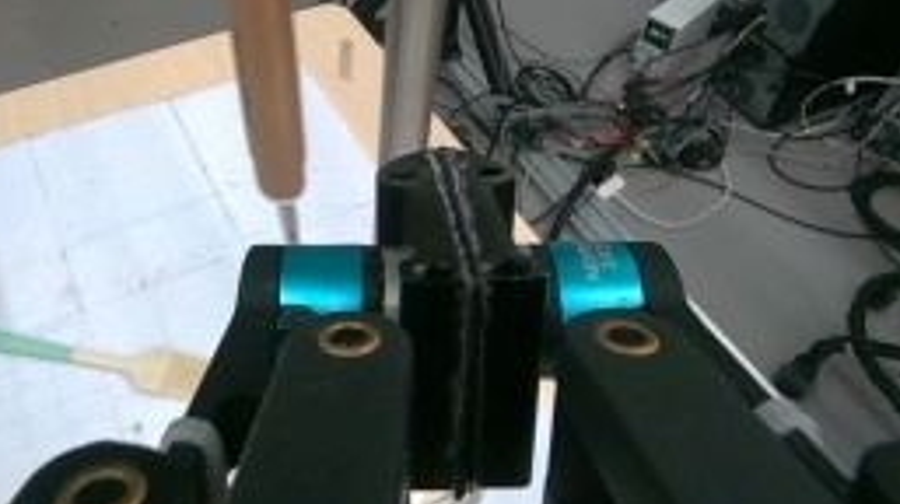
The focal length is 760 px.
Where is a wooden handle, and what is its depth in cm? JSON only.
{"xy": [257, 33], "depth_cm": 21.2}
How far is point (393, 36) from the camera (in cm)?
24.9
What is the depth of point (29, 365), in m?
0.519
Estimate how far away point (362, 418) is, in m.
0.060
